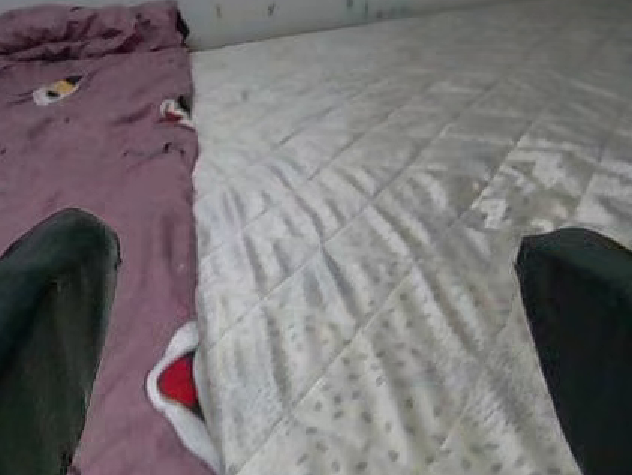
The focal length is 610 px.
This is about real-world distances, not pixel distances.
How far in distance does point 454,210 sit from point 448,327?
0.188m

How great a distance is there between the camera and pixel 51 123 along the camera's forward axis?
93.8cm

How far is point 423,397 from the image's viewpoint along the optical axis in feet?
1.382

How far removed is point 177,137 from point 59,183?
0.599ft

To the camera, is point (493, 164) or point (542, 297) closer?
point (542, 297)

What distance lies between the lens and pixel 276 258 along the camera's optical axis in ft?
1.931

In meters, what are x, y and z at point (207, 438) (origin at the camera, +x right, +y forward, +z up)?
(-0.069, 0.385, -0.126)

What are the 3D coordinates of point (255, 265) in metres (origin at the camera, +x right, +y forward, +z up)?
(-0.058, 0.579, -0.027)

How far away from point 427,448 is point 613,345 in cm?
32.9

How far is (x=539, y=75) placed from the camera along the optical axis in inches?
39.10

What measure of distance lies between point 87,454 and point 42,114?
0.760 m

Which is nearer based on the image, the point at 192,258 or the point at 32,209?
the point at 192,258

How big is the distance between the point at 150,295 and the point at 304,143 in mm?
394

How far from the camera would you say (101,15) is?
4.090ft

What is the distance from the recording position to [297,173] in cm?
75.4

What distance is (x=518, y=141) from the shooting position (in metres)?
0.770

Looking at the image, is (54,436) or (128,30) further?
(128,30)

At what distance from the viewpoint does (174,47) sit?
4.105 ft

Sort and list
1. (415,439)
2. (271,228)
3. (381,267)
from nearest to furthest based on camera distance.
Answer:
1. (415,439)
2. (381,267)
3. (271,228)

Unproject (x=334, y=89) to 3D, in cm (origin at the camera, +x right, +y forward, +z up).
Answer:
(3.1, 103.0, 25.0)

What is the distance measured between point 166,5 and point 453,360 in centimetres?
106.8

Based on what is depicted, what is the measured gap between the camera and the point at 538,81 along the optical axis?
96.3cm

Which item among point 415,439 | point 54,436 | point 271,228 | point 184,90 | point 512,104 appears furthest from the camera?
point 184,90
